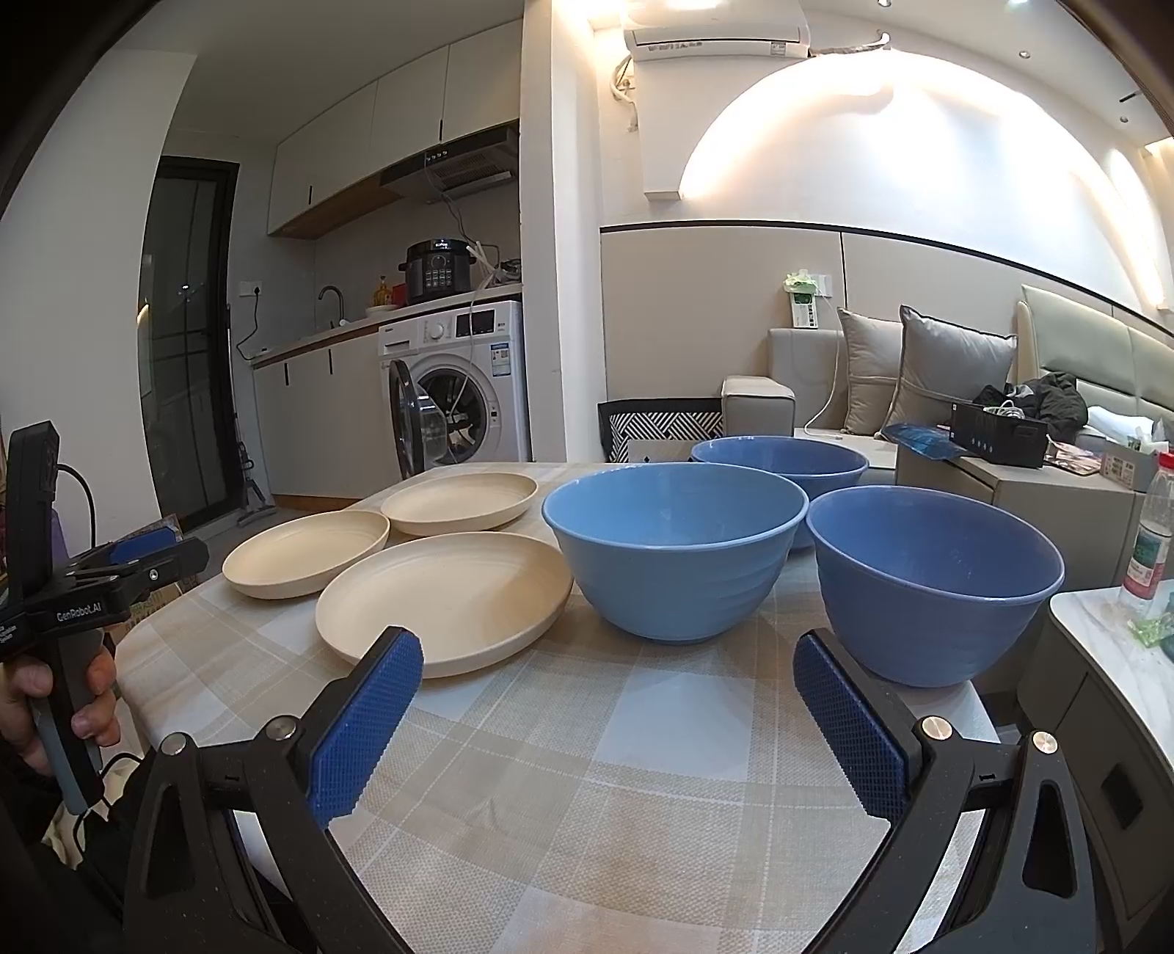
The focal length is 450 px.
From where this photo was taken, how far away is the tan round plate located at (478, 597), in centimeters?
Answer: About 32.2 cm
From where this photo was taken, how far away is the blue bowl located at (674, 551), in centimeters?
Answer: About 20.1 cm
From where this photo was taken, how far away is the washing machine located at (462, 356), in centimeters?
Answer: About 142.5 cm
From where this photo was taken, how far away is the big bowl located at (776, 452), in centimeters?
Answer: About 45.5 cm
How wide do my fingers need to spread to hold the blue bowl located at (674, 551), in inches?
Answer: About 4.7 in
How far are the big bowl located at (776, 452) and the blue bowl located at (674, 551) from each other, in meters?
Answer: About 0.306 m
